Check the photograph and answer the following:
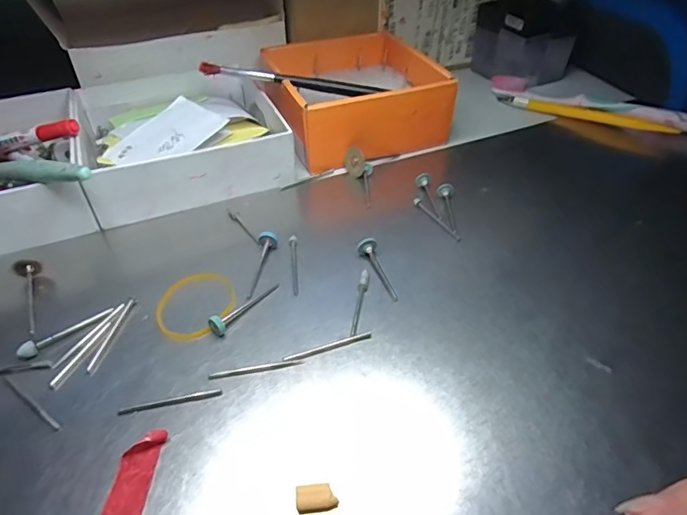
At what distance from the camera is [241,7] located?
43.8 centimetres

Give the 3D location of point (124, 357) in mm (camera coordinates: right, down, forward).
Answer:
(-104, 48, 224)

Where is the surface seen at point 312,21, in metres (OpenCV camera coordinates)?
(-0.027, -0.200, 0.399)

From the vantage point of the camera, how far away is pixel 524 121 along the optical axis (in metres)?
0.415

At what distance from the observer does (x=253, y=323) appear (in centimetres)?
23.8

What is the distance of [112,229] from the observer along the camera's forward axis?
30.0cm

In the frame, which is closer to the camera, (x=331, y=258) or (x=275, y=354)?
(x=275, y=354)

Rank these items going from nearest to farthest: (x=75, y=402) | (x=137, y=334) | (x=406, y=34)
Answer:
(x=75, y=402) → (x=137, y=334) → (x=406, y=34)

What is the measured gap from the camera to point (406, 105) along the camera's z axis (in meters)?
0.332

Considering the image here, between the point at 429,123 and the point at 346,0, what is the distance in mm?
141

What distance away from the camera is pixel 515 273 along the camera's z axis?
0.392 meters

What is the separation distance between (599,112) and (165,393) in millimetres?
383

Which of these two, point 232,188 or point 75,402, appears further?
point 232,188

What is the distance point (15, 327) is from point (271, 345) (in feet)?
0.443

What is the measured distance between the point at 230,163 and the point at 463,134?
234 millimetres

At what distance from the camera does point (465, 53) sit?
0.472 metres

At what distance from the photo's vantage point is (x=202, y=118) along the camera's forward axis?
1.083 feet

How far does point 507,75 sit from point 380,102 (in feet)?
0.624

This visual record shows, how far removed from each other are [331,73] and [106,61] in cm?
18.0

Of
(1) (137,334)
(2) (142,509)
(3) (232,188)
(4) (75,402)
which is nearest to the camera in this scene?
(2) (142,509)

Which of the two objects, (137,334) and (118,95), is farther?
(118,95)

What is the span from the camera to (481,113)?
17.04 inches

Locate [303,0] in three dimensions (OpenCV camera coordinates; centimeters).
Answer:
(-3.3, -21.2, 38.8)
